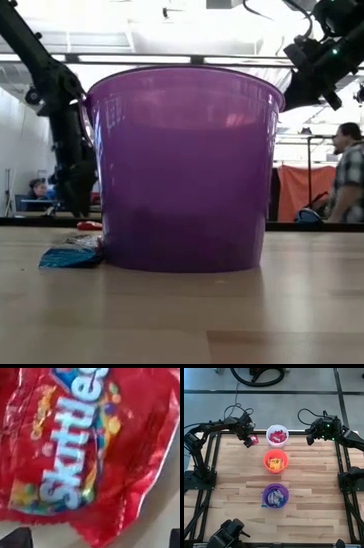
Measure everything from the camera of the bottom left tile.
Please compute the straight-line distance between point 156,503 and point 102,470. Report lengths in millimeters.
Close to 29 mm.
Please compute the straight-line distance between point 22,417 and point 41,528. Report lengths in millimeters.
Close to 43 mm.
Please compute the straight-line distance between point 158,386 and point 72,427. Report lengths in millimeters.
Close to 35 mm.
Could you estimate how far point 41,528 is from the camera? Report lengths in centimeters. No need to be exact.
It's 13 cm away.
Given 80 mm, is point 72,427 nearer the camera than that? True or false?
False.
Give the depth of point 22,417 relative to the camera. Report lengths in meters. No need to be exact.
It's roughly 0.12 m from the lens.
